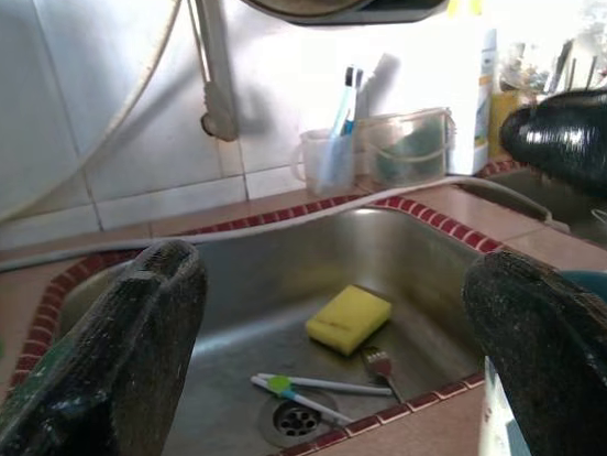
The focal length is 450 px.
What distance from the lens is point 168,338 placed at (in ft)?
0.254

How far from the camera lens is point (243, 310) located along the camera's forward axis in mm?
560

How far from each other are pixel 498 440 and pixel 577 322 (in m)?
0.121

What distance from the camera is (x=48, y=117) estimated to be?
493 millimetres

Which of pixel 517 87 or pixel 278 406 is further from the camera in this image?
pixel 517 87

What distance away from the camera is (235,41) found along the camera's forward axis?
1.766 ft

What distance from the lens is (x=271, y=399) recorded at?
19.04 inches

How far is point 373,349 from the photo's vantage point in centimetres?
53.2

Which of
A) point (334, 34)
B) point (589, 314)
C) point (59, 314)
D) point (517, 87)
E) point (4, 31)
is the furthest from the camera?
point (517, 87)

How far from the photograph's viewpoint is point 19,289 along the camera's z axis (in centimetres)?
42.7

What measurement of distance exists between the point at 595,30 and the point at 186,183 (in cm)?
58.0

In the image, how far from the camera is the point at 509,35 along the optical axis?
656mm

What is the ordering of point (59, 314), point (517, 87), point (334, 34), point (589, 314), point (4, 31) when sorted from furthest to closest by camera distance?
1. point (517, 87)
2. point (334, 34)
3. point (4, 31)
4. point (59, 314)
5. point (589, 314)

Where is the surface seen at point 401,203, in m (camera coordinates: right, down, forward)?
(0.124, -0.031, 0.556)

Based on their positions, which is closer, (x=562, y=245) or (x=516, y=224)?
(x=562, y=245)

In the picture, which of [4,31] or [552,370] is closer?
[552,370]

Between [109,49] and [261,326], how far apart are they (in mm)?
373

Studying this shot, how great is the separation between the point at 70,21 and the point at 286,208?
0.315 meters

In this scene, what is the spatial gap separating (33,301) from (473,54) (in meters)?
0.563

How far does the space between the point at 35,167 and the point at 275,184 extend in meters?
0.291

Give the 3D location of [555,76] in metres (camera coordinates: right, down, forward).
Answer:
(0.358, -0.215, 0.624)

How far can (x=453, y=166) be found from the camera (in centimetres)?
61.6

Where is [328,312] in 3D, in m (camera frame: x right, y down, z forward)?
(0.032, 0.108, 0.566)
